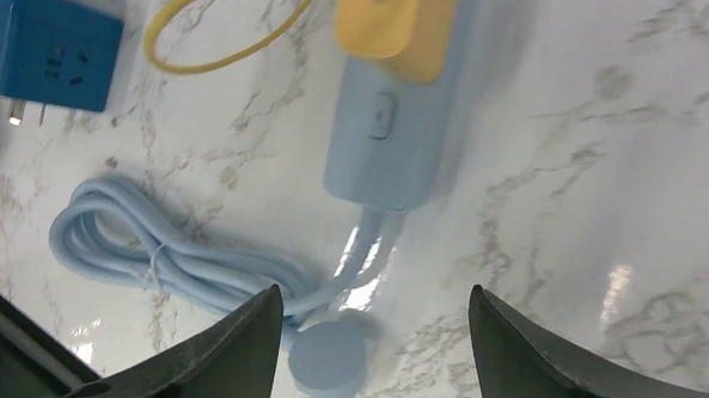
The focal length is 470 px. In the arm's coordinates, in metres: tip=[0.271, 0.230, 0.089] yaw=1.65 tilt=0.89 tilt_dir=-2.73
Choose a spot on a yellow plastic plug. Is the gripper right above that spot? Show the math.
Yellow plastic plug: at (399, 31)
Where the gripper would land: (436, 272)
Offset right in the picture ~ 0.009 m (measured parallel to the ground, though from here the point appears left of the landing spot)
Offset up in the picture ~ 0.084 m
Picture right, in the arm's axes = (cos(yaw), sin(yaw)) = (cos(1.65), sin(1.65)) = (-0.079, 0.997)
Picture up, in the arm's axes = (-sin(yaw), cos(yaw)) = (-0.997, -0.079)
Move = offset right * picture right + offset up * picture up = 0.009 * (-0.079, 0.997) + 0.084 * (-0.997, -0.079) = (-0.084, 0.002) m
New position = tip + move = (0.271, 0.230) + (-0.084, 0.002) = (0.187, 0.232) m
Length of the move = sqrt((-0.084)**2 + 0.002**2) = 0.084 m
Lined up (within 0.02 m)? 0.084 >= 0.02, so no
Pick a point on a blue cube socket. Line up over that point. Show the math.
Blue cube socket: at (60, 46)
Where the gripper would land: (436, 272)
Offset right in the picture ~ -0.200 m
Offset up in the picture ~ 0.120 m
Picture right, in the arm's axes = (cos(yaw), sin(yaw)) = (cos(1.65), sin(1.65)) = (-0.079, 0.997)
Picture up, in the arm's axes = (-sin(yaw), cos(yaw)) = (-0.997, -0.079)
Move = offset right * picture right + offset up * picture up = -0.200 * (-0.079, 0.997) + 0.120 * (-0.997, -0.079) = (-0.104, -0.209) m
New position = tip + move = (0.271, 0.230) + (-0.104, -0.209) = (0.167, 0.021) m
Length of the move = sqrt((-0.104)**2 + (-0.209)**2) = 0.233 m
Lined up already (within 0.02 m)? 0.233 >= 0.02, so no
